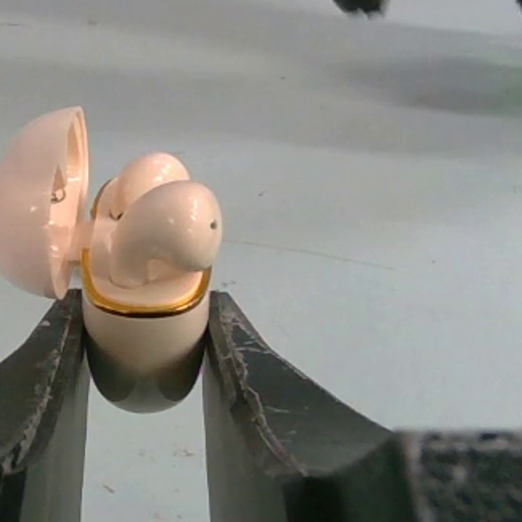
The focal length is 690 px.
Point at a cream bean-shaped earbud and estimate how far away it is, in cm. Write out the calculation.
Pixel: (167, 228)
Edges: (108, 245), (220, 217)
Span in pixels = √((220 − 108)² + (245 − 217)²) = 115 px
True span ≈ 1.9 cm
Depth = focal length × true span / span in pixels = 690 × 1.9 / 115 = 11.4 cm
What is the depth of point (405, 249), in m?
0.396
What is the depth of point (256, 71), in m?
0.502
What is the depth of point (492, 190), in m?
0.423
